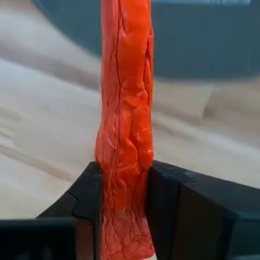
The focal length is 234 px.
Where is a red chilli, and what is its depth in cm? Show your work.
Position in the image: (125, 108)
Edges: (99, 130), (151, 129)
Size in the image = √((151 - 99)² + (130 - 129)²) = 52 px
True size ≈ 2.1 cm
Depth = focal length · true size / size in the image = 234 · 2.1 / 52 = 9.5 cm
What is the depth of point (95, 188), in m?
0.07
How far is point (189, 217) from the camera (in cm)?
5.0
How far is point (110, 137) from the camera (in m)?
0.09
